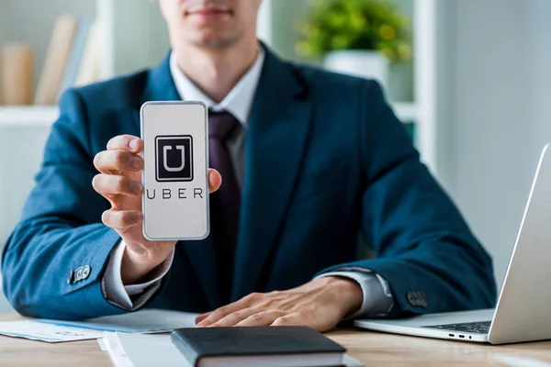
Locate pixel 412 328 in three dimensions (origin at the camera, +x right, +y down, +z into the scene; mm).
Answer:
(187, 197, 1167)

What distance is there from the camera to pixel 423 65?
118 inches

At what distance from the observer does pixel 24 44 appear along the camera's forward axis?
9.55ft

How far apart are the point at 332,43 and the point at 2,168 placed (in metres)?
1.20

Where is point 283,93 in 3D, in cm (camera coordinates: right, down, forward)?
(2, -20, 186)

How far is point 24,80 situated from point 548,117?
184 cm

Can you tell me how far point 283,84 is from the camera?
6.15 ft

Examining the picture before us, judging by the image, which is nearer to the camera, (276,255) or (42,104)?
(276,255)

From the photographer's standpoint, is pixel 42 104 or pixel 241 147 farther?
pixel 42 104

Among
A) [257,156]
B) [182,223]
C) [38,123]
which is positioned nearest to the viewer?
[182,223]

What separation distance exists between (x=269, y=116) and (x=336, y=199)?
226 mm

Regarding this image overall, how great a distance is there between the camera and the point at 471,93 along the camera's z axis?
309cm

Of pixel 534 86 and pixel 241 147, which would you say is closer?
pixel 241 147

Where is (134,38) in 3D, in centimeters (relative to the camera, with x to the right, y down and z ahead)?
(-46, -47, 279)

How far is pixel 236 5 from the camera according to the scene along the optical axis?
183 centimetres

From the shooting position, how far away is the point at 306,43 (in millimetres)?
2975

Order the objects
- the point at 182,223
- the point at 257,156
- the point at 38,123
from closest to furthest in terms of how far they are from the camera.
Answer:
1. the point at 182,223
2. the point at 257,156
3. the point at 38,123

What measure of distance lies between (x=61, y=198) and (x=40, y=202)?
0.12ft

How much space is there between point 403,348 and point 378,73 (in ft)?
6.61

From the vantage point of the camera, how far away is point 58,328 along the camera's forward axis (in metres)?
1.24

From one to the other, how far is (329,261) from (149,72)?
58cm

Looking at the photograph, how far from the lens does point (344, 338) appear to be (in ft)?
3.80

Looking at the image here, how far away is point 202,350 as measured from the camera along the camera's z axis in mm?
835
